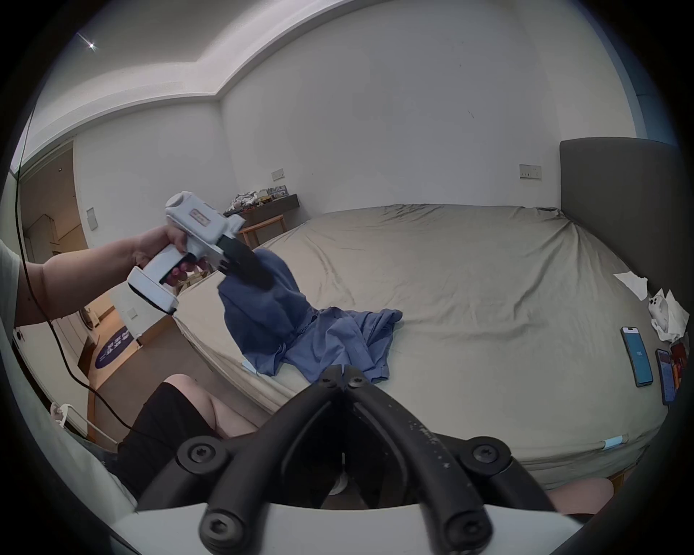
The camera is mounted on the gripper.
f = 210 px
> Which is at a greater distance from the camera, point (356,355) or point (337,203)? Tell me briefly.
I'd go with point (337,203).
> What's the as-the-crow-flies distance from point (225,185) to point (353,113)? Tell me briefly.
I get 1.755 m.
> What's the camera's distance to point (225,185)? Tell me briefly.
Looks like 2.078 m.
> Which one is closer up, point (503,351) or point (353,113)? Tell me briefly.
Going with point (503,351).
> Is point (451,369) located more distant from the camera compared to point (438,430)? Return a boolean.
True
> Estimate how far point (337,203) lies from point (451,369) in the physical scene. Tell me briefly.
Estimated: 1.693 m.
